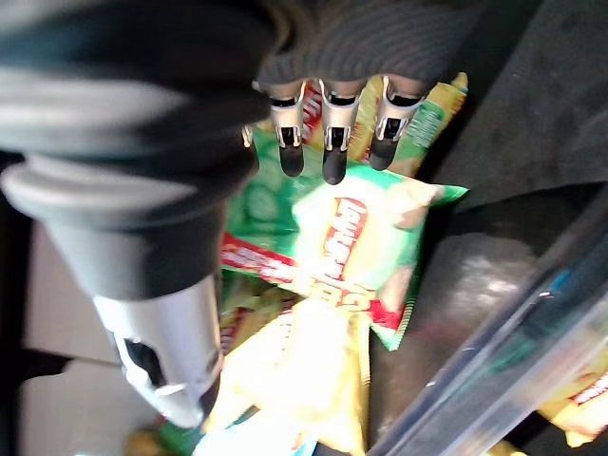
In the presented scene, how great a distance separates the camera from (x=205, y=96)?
4.6 centimetres

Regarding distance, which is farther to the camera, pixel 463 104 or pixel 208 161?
pixel 463 104

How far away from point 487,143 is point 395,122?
0.155m

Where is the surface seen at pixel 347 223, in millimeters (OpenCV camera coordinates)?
(50, -16, 261)

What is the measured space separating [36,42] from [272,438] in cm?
40.3

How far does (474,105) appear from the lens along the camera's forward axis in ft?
0.859

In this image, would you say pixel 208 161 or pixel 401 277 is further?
pixel 401 277

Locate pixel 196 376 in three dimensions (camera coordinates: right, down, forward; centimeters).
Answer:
(-2.4, 3.5, 7.9)

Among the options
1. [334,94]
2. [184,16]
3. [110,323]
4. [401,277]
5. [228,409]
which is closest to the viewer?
[184,16]

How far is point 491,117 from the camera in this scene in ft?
0.790

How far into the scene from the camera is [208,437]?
1.276 feet

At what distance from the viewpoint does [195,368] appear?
3.03 inches

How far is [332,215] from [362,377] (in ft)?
0.506

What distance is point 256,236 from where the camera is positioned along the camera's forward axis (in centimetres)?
28.5

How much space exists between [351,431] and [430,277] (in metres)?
0.151

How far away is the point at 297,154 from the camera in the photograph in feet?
0.529

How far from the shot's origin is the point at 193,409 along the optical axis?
85 mm
